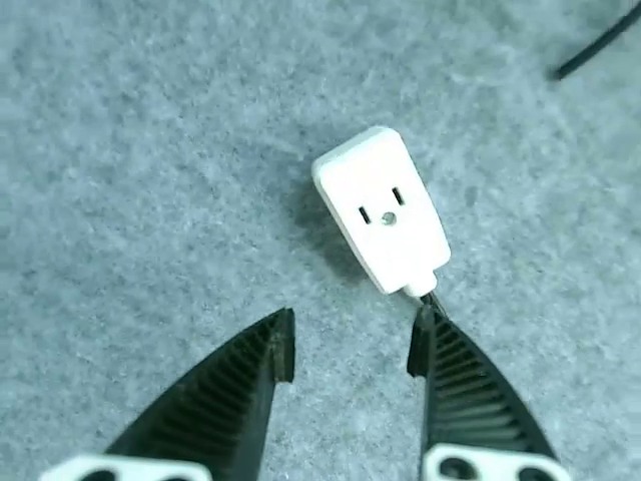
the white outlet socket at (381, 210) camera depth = 141 mm.
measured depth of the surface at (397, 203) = 141 mm.
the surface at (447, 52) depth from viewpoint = 155 mm.
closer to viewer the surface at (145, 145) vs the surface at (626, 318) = The surface at (145, 145).
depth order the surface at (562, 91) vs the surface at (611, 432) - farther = The surface at (611, 432).
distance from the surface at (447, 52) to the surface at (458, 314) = 95 mm.
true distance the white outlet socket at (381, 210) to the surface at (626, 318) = 117 mm.
